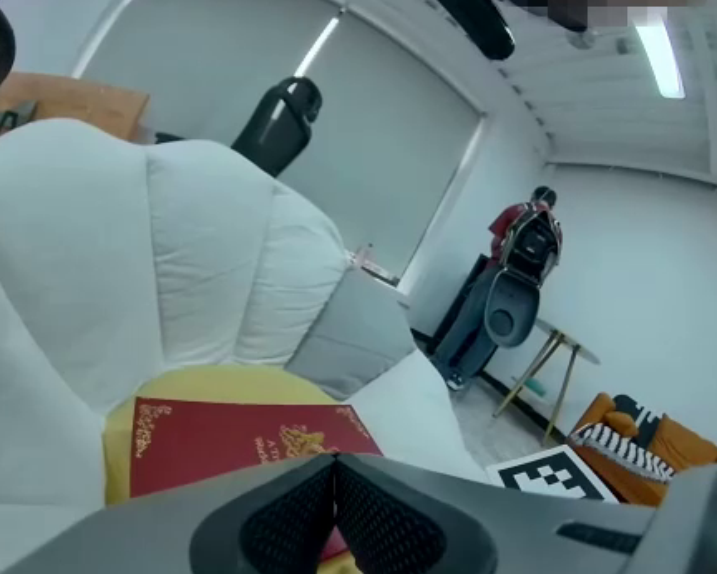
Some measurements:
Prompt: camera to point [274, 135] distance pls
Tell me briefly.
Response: The distance between the lens and point [274, 135] is 105 cm.

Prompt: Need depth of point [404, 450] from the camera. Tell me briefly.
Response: The distance from the camera to point [404, 450] is 35 cm.

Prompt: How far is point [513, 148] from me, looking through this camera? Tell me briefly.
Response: The distance from the camera to point [513, 148] is 253 cm.

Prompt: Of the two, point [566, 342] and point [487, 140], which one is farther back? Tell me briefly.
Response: Between point [566, 342] and point [487, 140], the one lying at greater depth is point [487, 140].

